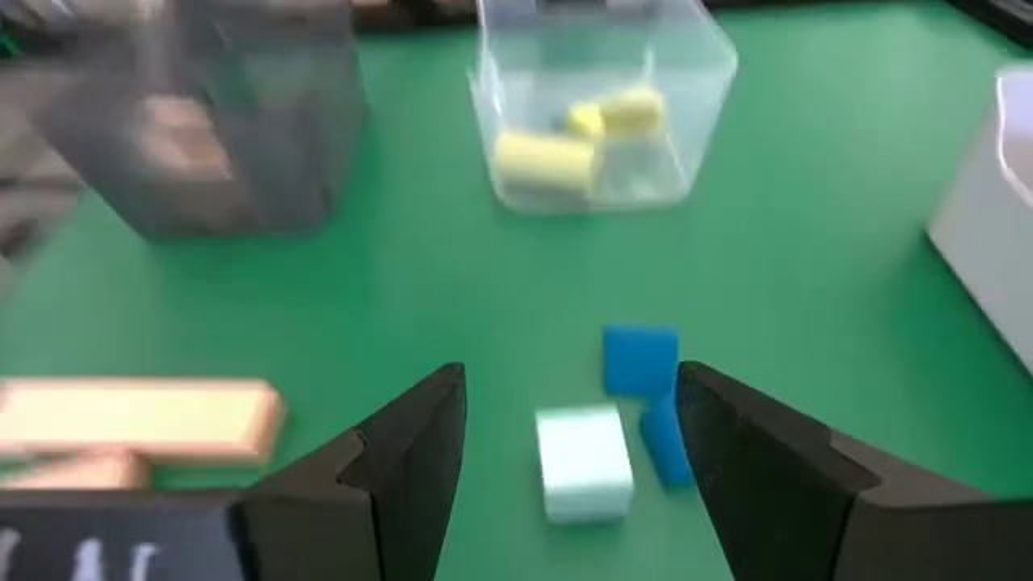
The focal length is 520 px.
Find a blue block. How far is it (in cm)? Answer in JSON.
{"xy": [639, 347], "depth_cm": 22.5}
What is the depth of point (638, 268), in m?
0.283
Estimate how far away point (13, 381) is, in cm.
23.1
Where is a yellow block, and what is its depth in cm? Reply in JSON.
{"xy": [539, 160], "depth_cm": 29.6}
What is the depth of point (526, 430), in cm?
22.2
